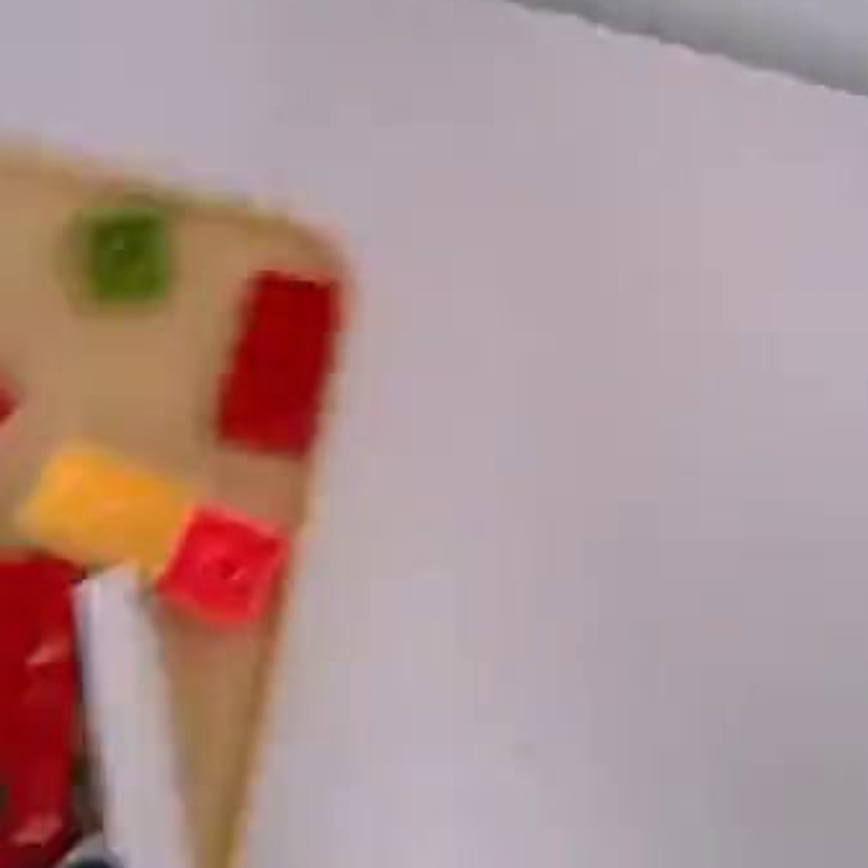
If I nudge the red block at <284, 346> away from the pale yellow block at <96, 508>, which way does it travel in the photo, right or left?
right
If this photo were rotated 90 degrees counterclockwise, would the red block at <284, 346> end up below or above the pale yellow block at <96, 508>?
above
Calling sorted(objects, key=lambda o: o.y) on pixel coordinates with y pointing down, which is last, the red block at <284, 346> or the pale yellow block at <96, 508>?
the pale yellow block
